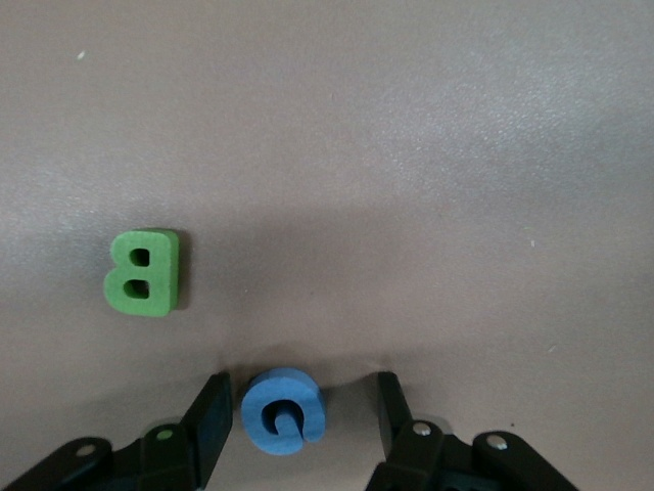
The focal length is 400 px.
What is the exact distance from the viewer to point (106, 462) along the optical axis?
10.4 cm

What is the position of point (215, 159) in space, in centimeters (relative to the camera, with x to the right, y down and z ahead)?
(-4.2, -3.2, 14.4)

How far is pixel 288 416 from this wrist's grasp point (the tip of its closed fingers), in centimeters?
1.9

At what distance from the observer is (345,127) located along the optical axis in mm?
141

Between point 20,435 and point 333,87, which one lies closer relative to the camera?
point 333,87

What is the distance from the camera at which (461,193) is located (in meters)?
0.143

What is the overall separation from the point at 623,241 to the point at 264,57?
146mm

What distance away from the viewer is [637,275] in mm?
144

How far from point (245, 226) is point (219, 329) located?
4.1cm

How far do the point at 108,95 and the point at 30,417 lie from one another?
0.133 meters

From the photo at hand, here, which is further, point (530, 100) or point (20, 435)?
point (20, 435)

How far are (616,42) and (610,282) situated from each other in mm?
84

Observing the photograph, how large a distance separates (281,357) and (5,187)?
0.122m

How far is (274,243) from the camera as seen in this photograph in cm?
14.7

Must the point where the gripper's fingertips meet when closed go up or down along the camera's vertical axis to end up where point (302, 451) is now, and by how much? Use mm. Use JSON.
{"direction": "down", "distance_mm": 22}

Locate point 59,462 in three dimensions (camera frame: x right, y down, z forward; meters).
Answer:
(-0.068, 0.055, 0.100)

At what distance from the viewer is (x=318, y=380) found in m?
0.153

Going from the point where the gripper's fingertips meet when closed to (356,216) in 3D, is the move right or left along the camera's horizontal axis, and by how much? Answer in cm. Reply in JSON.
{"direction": "right", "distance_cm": 2.1}

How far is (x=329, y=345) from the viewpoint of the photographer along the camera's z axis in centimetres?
15.1

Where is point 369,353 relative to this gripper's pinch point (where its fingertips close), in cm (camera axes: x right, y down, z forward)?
(2.6, -1.9, -1.3)

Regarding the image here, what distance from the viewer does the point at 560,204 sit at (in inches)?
5.58

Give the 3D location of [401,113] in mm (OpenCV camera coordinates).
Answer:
(25, -47, 140)

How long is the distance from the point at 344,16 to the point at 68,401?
18.2 cm

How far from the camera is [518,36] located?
0.444 feet

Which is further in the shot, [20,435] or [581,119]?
[20,435]
